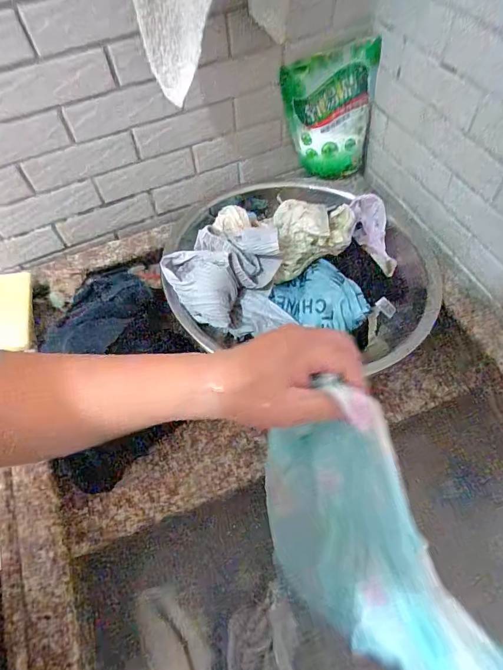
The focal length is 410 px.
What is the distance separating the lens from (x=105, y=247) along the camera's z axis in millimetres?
636

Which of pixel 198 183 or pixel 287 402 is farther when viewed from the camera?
pixel 198 183

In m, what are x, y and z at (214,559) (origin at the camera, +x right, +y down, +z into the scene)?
(-0.043, 0.256, 0.463)

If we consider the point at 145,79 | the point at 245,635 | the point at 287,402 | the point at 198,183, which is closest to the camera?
the point at 287,402

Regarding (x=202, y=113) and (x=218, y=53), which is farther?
(x=202, y=113)

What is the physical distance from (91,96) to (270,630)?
0.641m

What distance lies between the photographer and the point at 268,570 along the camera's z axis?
46.0 centimetres

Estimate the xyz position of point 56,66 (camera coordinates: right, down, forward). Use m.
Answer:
(-0.205, -0.283, 0.429)

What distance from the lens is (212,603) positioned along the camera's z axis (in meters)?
0.452

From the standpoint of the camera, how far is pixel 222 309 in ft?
1.607

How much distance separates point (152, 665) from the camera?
427 mm

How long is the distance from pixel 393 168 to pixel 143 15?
16.04 inches

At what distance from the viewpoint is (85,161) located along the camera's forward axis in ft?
1.806

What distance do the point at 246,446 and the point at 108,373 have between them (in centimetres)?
26.0

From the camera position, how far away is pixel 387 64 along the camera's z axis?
22.54 inches

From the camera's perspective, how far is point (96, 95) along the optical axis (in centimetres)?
48.5

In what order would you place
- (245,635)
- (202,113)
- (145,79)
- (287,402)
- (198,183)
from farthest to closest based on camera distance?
(198,183) → (202,113) → (145,79) → (245,635) → (287,402)

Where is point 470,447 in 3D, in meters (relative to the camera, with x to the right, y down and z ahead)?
(0.280, 0.144, 0.520)

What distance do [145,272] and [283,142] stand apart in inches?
11.88

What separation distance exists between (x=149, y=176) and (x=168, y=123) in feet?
0.274

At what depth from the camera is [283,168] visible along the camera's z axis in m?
0.673

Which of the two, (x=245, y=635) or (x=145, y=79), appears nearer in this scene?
(x=245, y=635)

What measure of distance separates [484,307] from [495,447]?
0.591 ft
